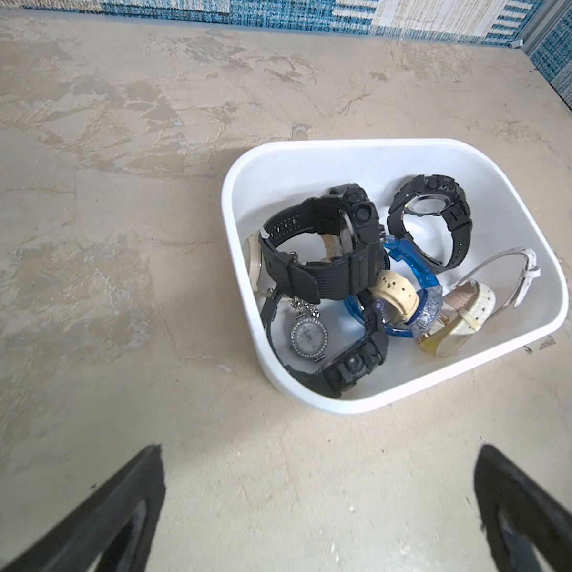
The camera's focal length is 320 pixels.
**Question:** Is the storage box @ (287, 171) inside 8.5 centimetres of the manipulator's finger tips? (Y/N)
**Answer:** N

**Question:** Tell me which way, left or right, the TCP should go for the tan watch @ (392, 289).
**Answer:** right

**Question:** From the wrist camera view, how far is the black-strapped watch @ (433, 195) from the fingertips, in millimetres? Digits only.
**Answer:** 231

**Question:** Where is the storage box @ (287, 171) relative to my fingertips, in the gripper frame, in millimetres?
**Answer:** left 24, up 48, forward 174

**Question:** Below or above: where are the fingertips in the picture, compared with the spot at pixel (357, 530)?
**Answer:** above

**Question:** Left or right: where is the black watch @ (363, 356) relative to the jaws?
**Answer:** right

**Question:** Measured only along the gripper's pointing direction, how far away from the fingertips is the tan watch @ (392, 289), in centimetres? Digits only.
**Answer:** 11.3

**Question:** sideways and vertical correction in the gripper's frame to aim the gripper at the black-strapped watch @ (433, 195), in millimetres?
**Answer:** right 95, up 24

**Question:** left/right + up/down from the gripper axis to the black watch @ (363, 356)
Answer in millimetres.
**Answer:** right 24, down 30

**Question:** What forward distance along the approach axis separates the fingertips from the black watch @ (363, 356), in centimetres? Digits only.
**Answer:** 7.9

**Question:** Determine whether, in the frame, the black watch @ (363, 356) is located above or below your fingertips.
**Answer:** above

